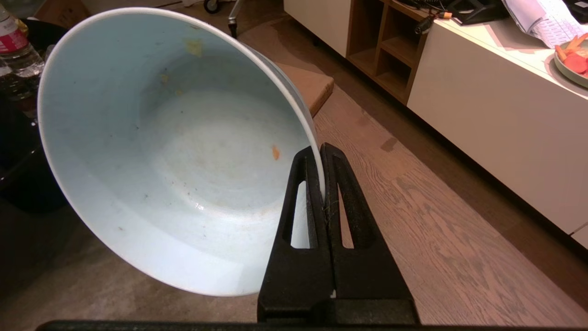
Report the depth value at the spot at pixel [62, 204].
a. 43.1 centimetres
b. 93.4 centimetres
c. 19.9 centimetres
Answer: b
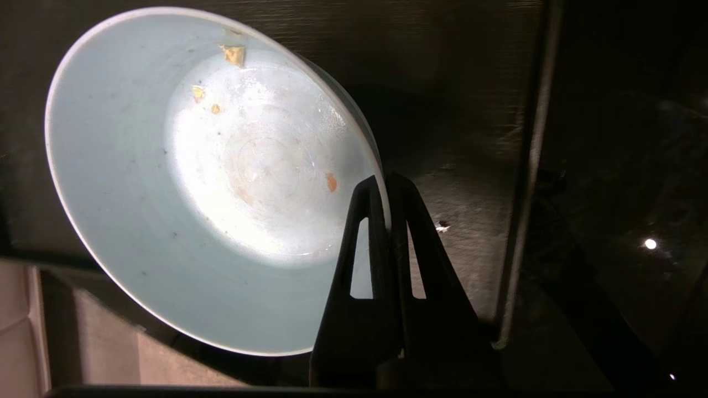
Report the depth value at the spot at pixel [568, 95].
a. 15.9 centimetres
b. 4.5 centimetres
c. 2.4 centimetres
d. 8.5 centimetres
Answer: a
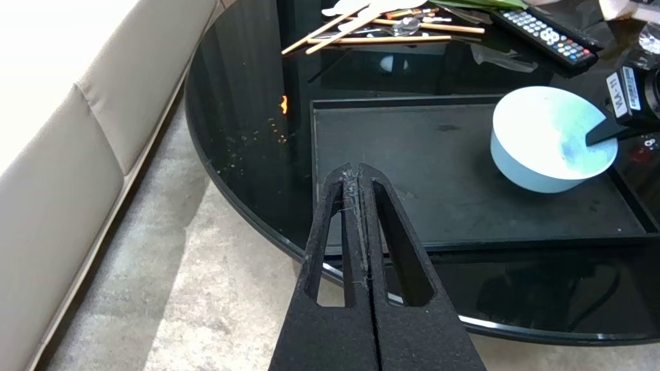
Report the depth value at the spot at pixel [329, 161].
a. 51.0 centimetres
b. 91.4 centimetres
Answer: a
